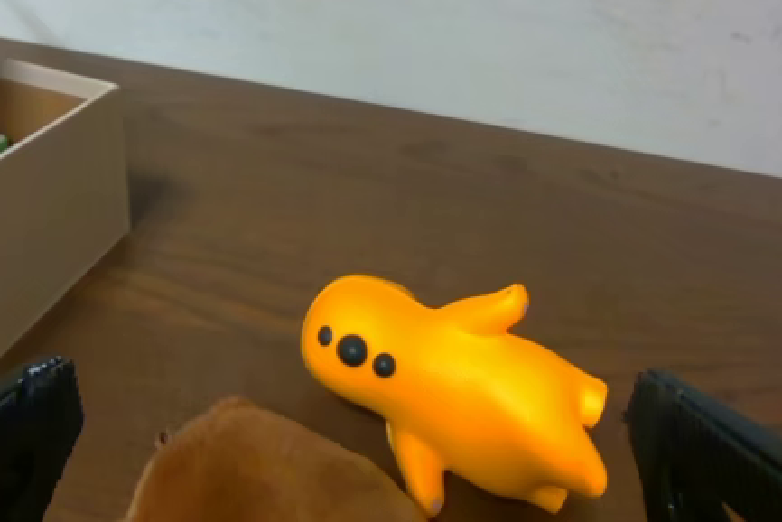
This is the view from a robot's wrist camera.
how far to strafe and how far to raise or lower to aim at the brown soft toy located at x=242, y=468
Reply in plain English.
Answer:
The end effector points straight at the brown soft toy located at x=242, y=468 after shifting 0.036 m to the left and 0.093 m down.
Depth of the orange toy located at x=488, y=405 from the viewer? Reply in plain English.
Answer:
The distance between the lens and the orange toy located at x=488, y=405 is 0.235 m.
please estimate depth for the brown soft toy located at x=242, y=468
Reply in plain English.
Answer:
In camera coordinates, the brown soft toy located at x=242, y=468 has a depth of 0.195 m.
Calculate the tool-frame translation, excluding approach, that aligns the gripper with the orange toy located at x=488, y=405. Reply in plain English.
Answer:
The alignment correction needed for the orange toy located at x=488, y=405 in the gripper's frame is 0.056 m to the right and 0.104 m down.
